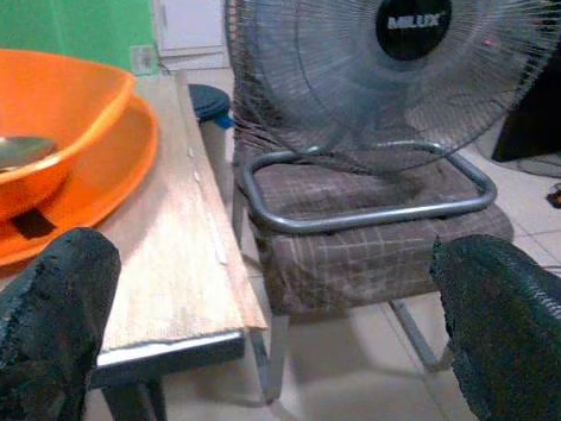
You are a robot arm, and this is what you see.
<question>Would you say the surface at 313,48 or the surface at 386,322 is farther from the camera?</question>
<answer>Of the surface at 313,48 and the surface at 386,322, the camera is farther from the surface at 386,322.</answer>
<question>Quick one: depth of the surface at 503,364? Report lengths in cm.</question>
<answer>The distance from the camera to the surface at 503,364 is 8 cm.</answer>
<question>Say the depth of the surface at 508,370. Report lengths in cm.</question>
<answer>The camera is separated from the surface at 508,370 by 8 cm.</answer>
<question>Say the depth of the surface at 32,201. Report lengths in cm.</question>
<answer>The estimated depth of the surface at 32,201 from the camera is 25 cm.</answer>
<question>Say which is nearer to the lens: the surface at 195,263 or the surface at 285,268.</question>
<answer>Comparing how far the surface at 195,263 and the surface at 285,268 are from the camera, the nearer is the surface at 195,263.</answer>
